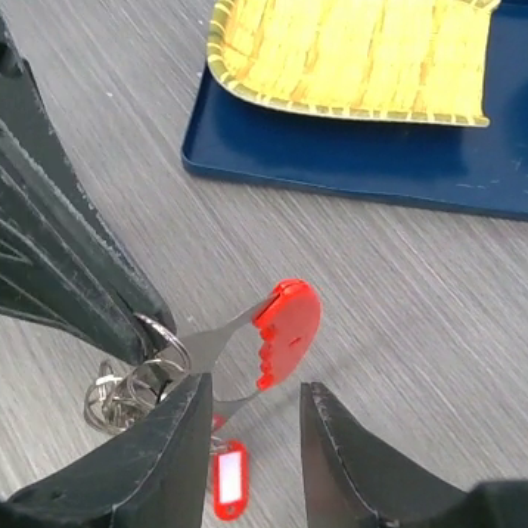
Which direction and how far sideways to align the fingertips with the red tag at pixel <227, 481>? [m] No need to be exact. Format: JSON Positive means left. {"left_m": 0.02}
